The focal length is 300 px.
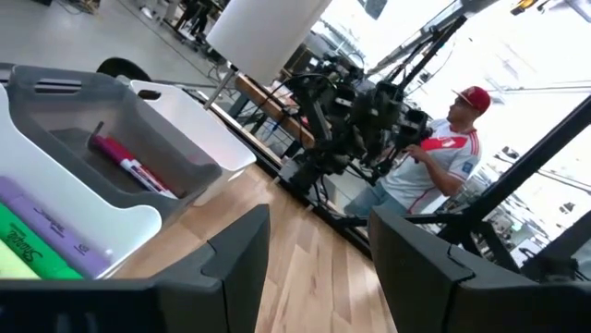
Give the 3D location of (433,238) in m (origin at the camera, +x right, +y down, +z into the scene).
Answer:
(0.036, 0.018, 0.079)

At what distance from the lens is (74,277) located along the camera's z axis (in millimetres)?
232

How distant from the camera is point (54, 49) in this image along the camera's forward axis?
239.7 centimetres

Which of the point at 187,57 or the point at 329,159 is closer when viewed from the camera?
the point at 329,159

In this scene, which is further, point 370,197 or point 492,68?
point 492,68

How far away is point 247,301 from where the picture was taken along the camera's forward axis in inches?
2.93

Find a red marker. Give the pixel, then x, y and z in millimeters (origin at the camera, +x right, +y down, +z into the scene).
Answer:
(130, 161), at (-221, -10, 393)

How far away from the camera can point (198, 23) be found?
5.072 m

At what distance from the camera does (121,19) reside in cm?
411.7

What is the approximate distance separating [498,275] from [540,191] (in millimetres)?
5472

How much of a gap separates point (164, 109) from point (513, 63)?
462.6 centimetres

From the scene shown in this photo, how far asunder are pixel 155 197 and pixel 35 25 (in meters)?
3.295

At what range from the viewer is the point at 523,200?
437.0 centimetres

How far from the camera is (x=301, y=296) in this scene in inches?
17.50

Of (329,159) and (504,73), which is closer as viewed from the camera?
(329,159)

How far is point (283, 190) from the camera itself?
74.9 centimetres

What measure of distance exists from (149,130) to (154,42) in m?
4.779

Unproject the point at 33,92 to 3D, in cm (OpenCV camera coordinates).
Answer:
(-26.9, -7.7, 30.2)
